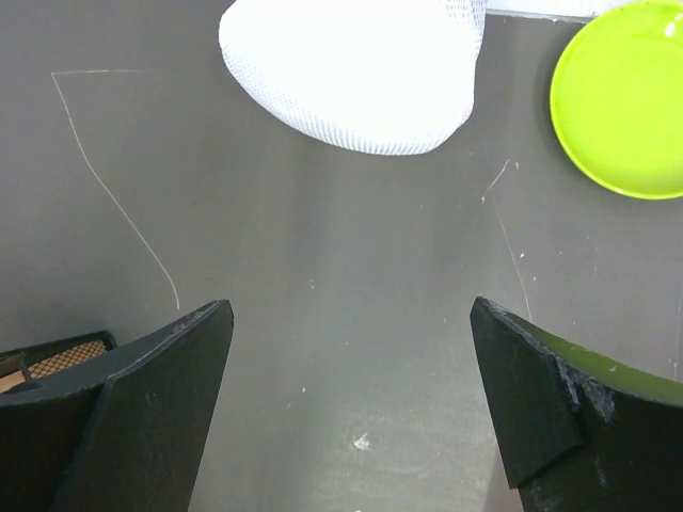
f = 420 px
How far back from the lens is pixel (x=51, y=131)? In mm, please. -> around 365 mm
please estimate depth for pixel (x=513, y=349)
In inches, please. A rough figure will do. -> around 4 in
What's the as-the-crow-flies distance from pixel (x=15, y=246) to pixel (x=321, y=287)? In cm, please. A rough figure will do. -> around 27 cm
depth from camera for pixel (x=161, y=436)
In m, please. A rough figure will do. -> around 0.10 m
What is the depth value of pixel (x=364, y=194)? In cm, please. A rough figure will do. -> around 34 cm
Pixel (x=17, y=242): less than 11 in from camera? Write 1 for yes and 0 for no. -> 0
